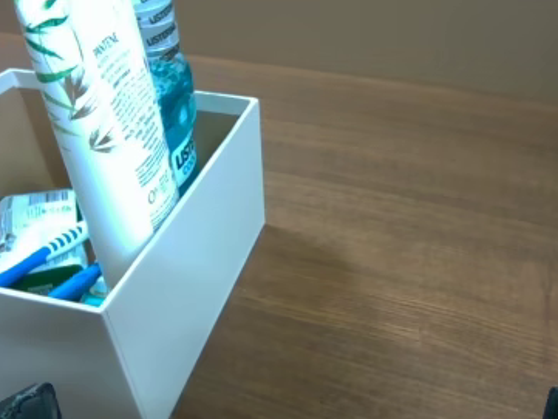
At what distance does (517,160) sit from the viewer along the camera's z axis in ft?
1.496

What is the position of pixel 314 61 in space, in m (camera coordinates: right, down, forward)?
(0.045, -0.182, 0.619)

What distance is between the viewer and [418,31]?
55.8 cm

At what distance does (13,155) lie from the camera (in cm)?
37.8

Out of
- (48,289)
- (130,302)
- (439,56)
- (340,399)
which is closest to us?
(130,302)

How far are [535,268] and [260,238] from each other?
0.200m

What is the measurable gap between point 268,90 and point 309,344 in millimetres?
359

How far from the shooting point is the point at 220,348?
0.297m

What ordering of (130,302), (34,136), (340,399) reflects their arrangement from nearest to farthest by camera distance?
1. (130,302)
2. (340,399)
3. (34,136)

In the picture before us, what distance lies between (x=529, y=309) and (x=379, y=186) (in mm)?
161

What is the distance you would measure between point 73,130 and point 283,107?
1.219 feet

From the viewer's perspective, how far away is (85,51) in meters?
0.185

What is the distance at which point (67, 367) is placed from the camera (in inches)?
8.59

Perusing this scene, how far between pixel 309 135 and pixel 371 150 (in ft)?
0.214

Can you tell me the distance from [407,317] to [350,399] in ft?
0.231

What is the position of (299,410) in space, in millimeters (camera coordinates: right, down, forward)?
(11, 107, 263)

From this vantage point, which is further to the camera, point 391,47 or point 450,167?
point 391,47

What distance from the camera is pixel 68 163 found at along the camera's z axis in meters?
0.204

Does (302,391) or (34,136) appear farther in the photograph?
(34,136)

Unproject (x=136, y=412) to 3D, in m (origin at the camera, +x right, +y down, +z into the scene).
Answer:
(-0.064, 0.092, 0.228)

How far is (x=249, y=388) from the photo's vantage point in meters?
0.275

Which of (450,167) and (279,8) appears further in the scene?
(279,8)

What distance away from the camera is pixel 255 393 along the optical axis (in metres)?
0.272
